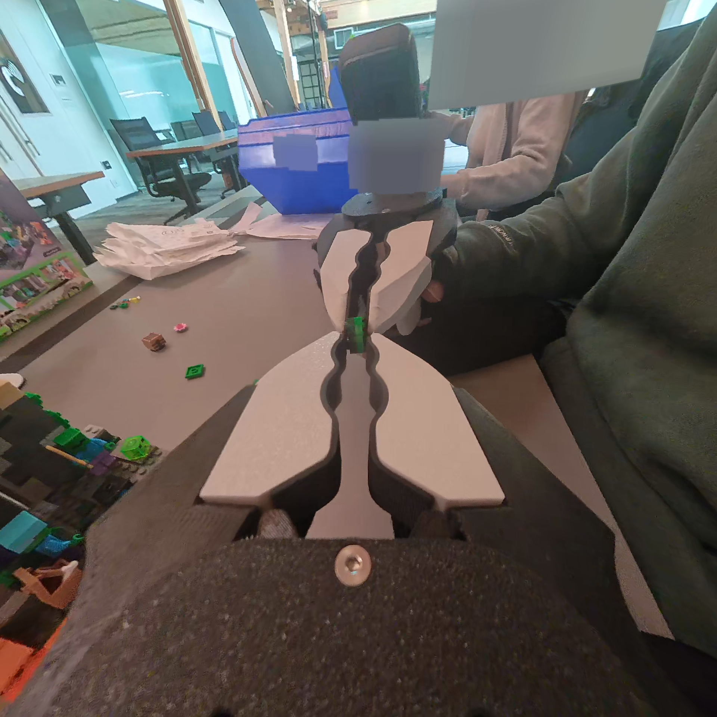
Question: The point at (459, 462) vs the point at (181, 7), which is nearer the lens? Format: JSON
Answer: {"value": "point at (459, 462)"}

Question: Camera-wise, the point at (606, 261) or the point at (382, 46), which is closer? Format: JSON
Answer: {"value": "point at (382, 46)"}

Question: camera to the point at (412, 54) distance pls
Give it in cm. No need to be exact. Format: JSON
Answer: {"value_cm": 16}

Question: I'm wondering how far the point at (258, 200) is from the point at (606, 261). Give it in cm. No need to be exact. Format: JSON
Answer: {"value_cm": 98}

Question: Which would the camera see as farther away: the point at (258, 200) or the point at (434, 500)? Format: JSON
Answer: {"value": "point at (258, 200)"}

